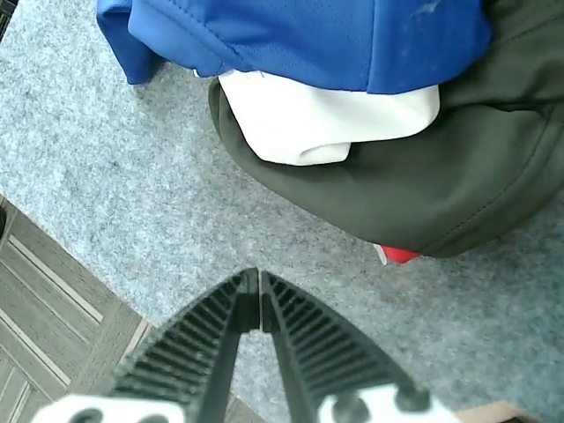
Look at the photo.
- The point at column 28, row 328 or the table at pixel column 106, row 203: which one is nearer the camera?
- the table at pixel column 106, row 203
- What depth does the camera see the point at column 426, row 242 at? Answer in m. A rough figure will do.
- 0.17 metres
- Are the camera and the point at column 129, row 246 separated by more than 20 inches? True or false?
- false
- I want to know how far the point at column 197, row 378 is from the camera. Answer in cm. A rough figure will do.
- 8 centimetres
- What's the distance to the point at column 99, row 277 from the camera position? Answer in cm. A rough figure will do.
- 28 centimetres
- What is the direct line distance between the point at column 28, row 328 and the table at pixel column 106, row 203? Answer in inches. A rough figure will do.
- 49 inches
